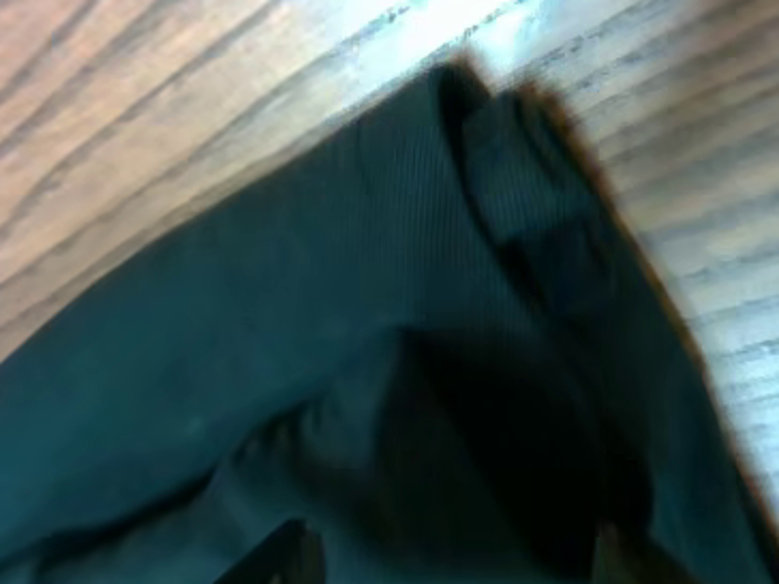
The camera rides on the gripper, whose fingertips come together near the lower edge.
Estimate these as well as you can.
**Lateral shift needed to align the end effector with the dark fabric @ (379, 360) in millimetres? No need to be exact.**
Approximately 15 millimetres left.

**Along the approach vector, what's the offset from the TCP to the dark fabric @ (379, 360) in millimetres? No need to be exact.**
50 millimetres from the fingertips.

